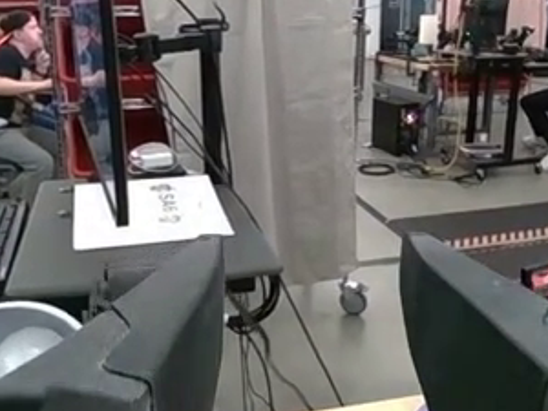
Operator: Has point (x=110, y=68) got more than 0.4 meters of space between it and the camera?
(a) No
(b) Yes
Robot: b
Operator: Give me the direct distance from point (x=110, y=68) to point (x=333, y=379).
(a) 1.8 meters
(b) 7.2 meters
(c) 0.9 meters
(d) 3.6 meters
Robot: a
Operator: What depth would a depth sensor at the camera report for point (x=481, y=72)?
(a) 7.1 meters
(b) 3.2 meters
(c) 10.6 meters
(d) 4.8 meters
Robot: d
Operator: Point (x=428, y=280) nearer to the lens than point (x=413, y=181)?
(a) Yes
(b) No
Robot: a
